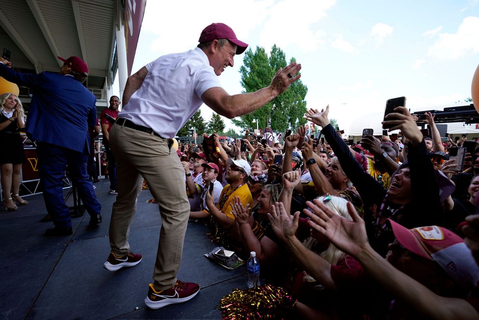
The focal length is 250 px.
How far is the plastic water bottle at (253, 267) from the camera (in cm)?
183.4
